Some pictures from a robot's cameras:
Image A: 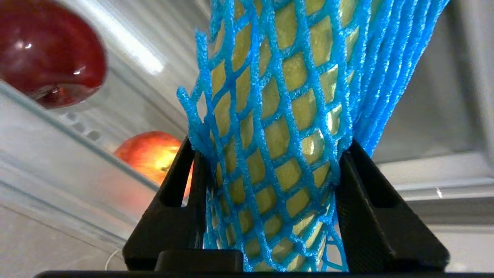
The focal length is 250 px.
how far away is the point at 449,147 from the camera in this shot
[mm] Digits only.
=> 304
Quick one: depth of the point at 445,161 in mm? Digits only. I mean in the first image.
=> 297
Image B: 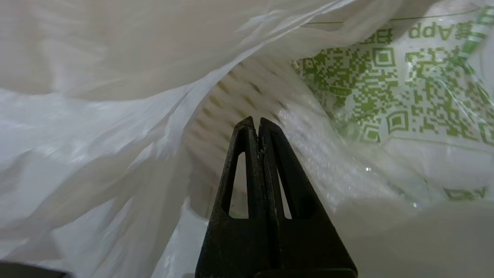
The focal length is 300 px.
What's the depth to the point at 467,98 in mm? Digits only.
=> 166
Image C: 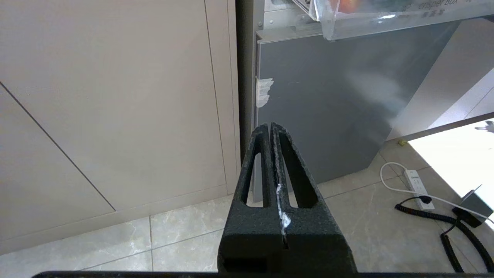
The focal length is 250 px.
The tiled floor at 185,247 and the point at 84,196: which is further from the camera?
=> tiled floor at 185,247
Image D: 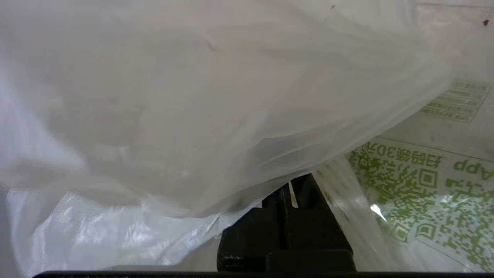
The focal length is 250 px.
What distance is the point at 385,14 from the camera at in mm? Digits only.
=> 159
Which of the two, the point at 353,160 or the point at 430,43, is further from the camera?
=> point at 353,160
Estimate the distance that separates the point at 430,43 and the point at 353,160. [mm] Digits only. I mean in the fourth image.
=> 96
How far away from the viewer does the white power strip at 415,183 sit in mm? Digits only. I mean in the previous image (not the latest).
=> 1220
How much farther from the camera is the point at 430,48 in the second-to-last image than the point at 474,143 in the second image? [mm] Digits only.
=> 595
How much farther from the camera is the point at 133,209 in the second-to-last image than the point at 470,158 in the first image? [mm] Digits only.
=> 774
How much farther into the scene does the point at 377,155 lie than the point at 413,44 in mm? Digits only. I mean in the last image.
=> 30
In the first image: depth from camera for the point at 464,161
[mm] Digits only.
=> 283
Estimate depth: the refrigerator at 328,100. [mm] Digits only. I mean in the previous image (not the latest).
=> 792
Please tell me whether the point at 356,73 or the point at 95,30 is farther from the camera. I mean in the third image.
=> point at 356,73
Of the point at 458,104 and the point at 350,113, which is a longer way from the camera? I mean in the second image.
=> point at 350,113
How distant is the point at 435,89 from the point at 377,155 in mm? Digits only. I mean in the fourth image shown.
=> 58
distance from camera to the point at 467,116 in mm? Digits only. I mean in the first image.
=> 291
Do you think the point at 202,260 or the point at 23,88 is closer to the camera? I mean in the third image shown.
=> point at 23,88
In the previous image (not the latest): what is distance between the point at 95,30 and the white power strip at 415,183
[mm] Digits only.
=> 1401
